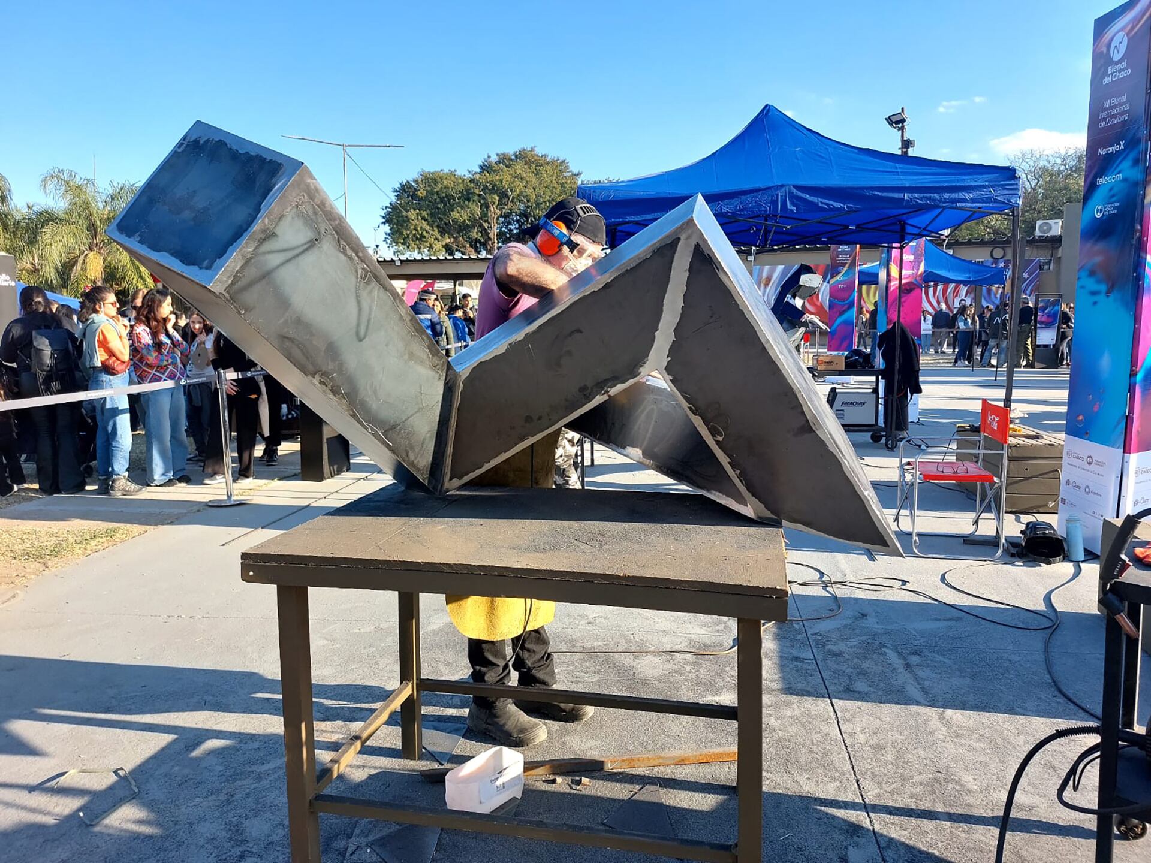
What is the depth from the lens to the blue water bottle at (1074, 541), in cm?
480.1
